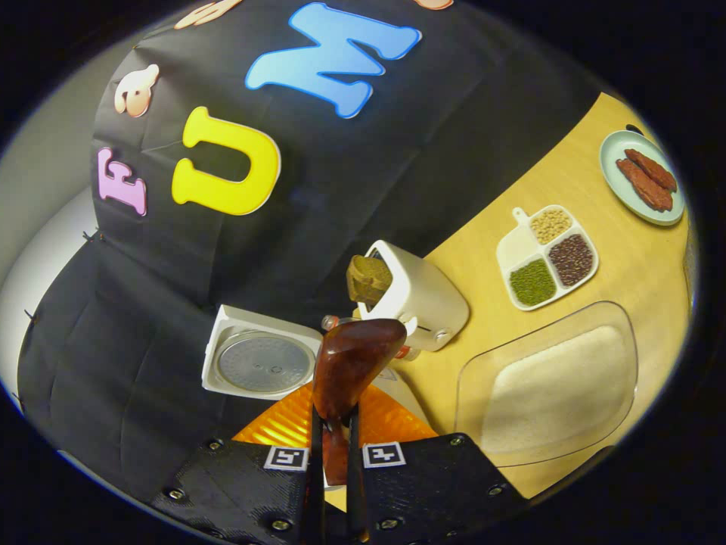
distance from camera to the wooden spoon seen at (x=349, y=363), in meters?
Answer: 0.078 meters
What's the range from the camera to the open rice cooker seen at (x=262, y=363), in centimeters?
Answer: 37.9 centimeters
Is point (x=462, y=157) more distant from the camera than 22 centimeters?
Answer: yes
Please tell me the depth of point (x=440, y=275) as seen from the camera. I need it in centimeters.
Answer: 46.8 centimeters
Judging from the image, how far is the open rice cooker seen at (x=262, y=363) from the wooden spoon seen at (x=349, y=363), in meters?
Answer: 0.377 meters
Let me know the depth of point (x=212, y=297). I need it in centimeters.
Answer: 75.2 centimeters
